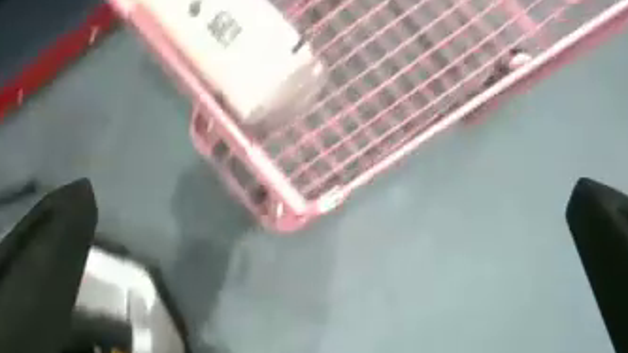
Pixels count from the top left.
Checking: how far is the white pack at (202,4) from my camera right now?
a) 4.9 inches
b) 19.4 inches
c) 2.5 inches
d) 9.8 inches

b

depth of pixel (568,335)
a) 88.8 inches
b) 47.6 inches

b

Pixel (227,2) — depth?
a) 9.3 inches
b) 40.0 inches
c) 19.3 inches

c

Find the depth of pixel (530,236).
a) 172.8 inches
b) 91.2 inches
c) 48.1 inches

c

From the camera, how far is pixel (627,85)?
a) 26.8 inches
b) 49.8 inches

b

